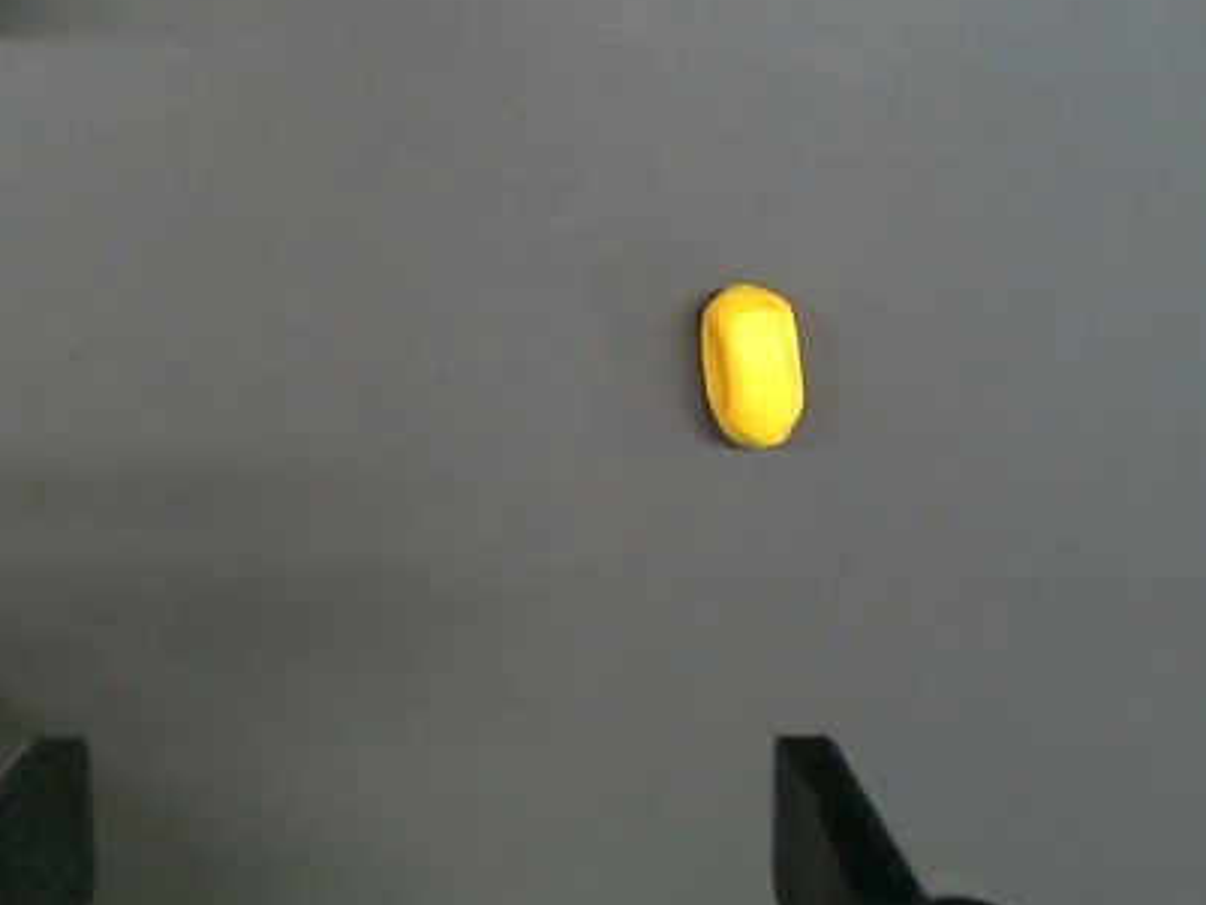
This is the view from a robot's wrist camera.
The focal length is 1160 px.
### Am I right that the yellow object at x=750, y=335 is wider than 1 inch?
Yes.

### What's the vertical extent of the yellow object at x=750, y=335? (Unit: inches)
It's 1.8 inches tall.

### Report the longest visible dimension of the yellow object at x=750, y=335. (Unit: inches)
About 3.1 inches.

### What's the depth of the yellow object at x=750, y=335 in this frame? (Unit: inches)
I'd say 21.8 inches.

